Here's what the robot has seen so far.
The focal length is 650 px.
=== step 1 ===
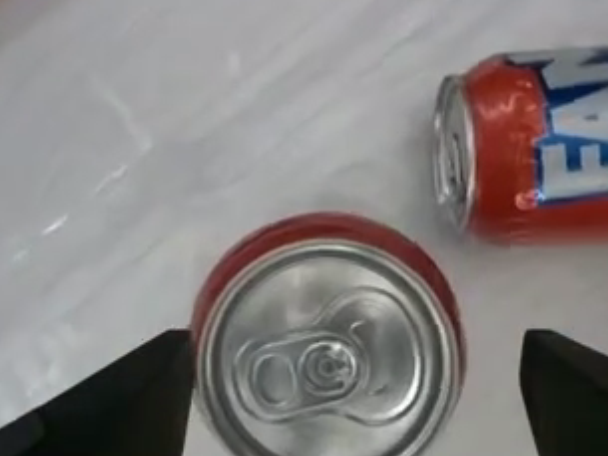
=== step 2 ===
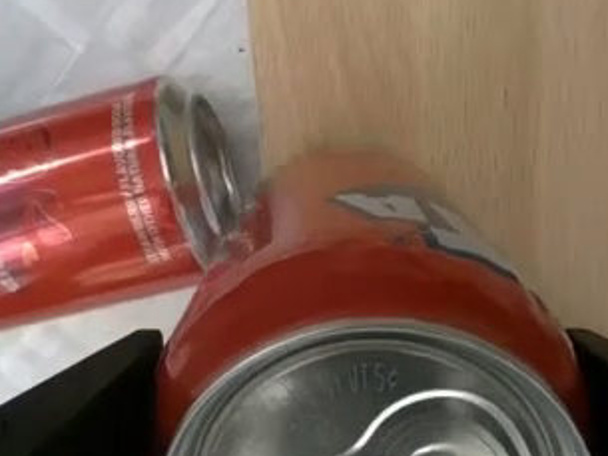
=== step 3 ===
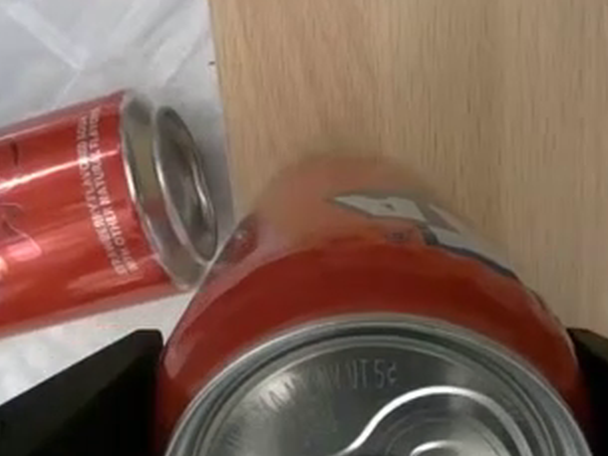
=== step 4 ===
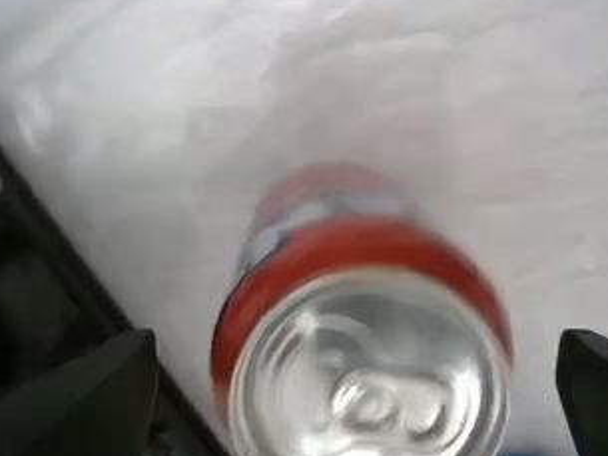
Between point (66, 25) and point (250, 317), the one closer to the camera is point (250, 317).
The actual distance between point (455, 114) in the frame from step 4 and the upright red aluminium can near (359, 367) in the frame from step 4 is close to 13.7 cm.
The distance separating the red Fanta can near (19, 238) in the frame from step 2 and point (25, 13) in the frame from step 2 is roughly 9.4 cm.
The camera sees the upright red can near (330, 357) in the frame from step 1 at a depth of 13.4 cm.
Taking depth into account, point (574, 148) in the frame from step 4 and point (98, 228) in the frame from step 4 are 17.7 cm apart.
